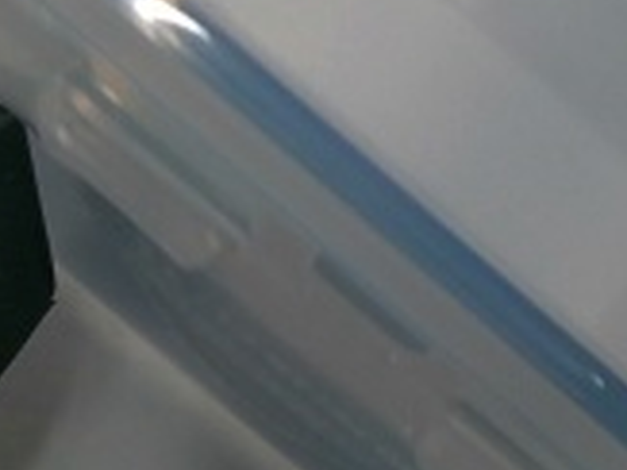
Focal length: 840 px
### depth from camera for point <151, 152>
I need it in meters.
0.088

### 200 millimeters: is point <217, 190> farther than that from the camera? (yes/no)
no

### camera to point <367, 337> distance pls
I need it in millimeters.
92

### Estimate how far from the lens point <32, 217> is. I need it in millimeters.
89

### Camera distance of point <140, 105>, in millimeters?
86

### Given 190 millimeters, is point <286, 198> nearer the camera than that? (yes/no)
yes

